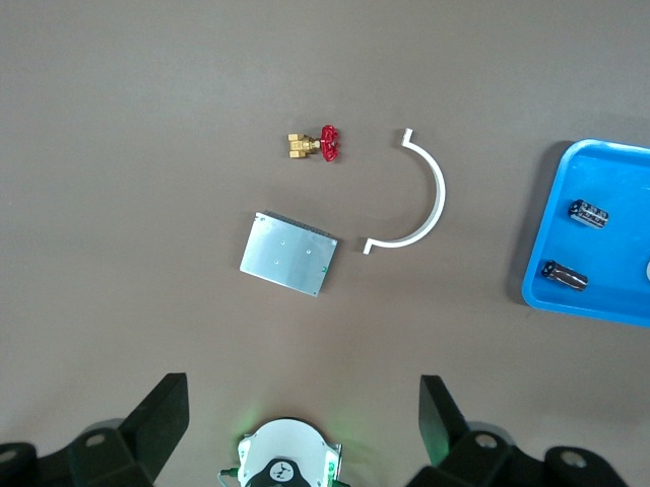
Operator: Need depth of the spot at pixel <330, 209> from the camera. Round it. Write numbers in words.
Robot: sixty-three centimetres
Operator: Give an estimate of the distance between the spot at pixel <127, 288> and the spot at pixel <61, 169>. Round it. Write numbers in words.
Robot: twenty-two centimetres
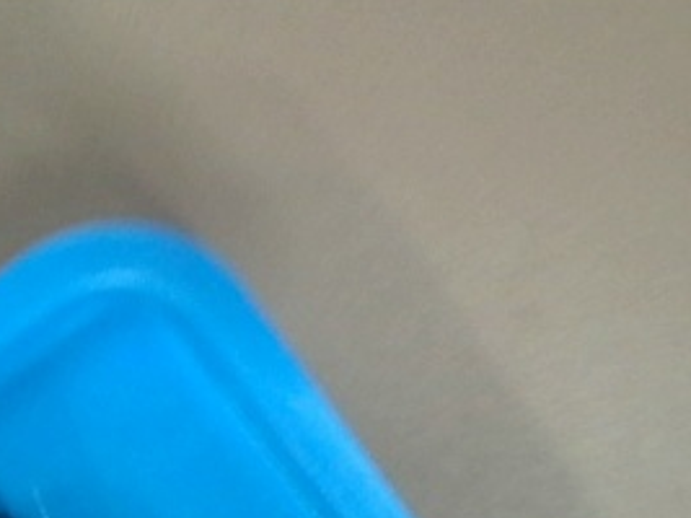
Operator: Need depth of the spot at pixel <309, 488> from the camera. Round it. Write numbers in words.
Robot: twenty-eight centimetres
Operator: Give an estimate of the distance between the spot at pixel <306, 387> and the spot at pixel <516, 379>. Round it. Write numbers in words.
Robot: seven centimetres
